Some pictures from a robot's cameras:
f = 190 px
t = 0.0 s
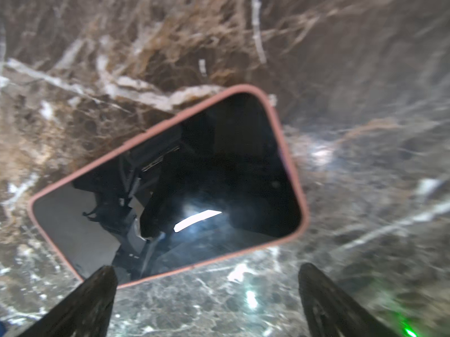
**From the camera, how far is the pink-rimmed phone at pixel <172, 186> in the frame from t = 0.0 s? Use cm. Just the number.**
9.9

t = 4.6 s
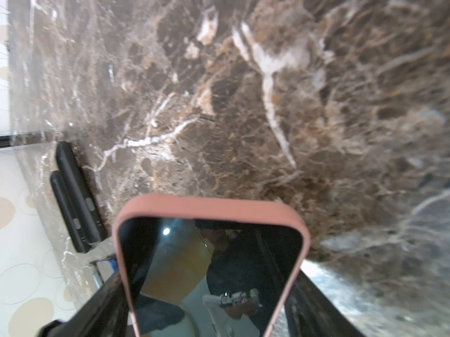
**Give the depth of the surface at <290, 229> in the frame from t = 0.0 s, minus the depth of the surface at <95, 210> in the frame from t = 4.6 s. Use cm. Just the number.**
-15.1

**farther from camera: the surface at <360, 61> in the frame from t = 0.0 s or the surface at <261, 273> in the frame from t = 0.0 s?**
surface at <261, 273> in the frame from t = 0.0 s

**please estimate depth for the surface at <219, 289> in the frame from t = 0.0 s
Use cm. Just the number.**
12.8

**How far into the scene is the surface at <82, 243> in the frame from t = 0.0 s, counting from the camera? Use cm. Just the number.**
11.1

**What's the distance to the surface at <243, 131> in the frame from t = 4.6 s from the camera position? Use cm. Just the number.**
10.6

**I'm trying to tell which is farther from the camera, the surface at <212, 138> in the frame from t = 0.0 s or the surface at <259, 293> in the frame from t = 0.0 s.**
surface at <259, 293> in the frame from t = 0.0 s

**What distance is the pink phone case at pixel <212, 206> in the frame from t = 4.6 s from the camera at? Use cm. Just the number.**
6.6

